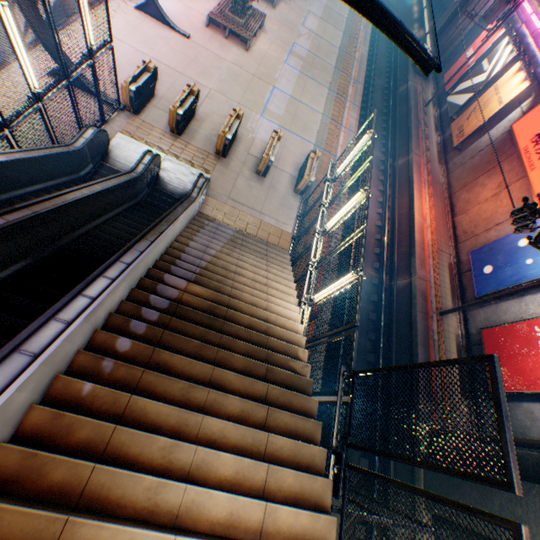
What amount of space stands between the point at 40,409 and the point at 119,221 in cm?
629

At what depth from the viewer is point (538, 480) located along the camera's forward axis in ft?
23.7

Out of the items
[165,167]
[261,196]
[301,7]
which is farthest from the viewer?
[301,7]

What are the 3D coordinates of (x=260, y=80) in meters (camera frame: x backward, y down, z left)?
(-15.64, -10.97, 0.56)

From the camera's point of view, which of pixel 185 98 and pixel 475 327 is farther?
pixel 475 327

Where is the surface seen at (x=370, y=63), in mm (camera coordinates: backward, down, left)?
(-25000, -19102, -9336)

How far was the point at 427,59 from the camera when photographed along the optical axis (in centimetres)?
748

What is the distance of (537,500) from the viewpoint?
682 cm

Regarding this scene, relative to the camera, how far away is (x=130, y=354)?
4230mm

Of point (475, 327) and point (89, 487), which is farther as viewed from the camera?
point (475, 327)

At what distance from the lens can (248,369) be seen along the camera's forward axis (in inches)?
199

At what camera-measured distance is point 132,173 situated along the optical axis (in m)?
8.92

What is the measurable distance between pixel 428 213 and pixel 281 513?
1741 centimetres

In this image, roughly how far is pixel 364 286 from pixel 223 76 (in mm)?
13545

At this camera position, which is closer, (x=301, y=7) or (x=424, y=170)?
(x=424, y=170)

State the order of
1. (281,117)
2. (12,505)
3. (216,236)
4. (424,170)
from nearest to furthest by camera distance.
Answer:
(12,505) → (216,236) → (281,117) → (424,170)

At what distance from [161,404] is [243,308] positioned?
3.08 m

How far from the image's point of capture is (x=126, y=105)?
11.3 m

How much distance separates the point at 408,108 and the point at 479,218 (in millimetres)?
12320

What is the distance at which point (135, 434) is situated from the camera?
330 centimetres

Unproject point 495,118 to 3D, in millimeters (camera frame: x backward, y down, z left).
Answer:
(-16594, -9308, -13871)

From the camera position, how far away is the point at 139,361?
167 inches

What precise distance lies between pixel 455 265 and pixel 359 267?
12.4 metres
